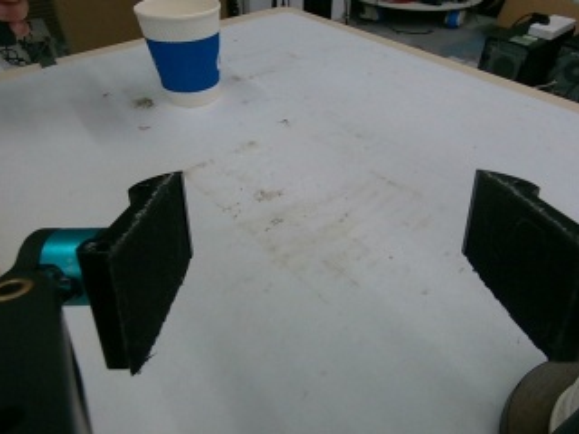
How far back from the lens is the cup @ 185,49, in cm?
I'd estimate 37.3 cm.

For my depth test, please say which of the spot at 176,87 and the spot at 377,286 is the farther object.
It's the spot at 176,87.

Find the depth of the spot at 561,337. [cm]
About 7.4 cm from the camera.

Which is the closer of the two, the spot at 496,310 or the spot at 292,136?
The spot at 496,310 is in front.

Give me the depth of the spot at 560,143. [cm]
Looks like 35.6 cm.

Need depth of the spot at 174,89 from the camera. [cm]
About 40.4 cm from the camera.

